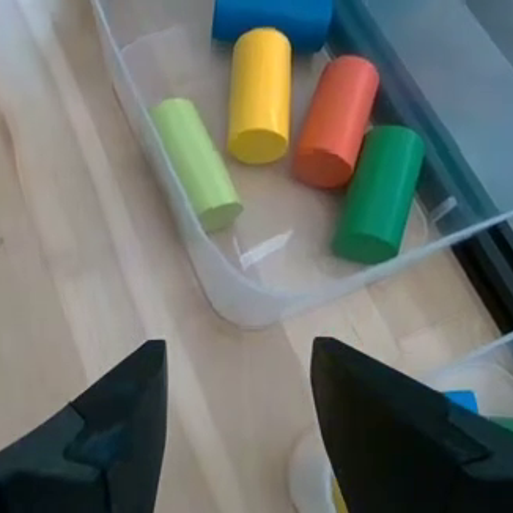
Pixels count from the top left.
- If a robot asked for the rightmost of the orange block at pixel (x=339, y=110) and the yellow block at pixel (x=262, y=52) picked the orange block at pixel (x=339, y=110), did it make a mistake? Answer in JSON.
- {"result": "no"}
- Numbering the items starting from the image's left edge, which gets number 1, the orange block at pixel (x=339, y=110) or the yellow block at pixel (x=262, y=52)? Answer in JSON.
- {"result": "the yellow block"}
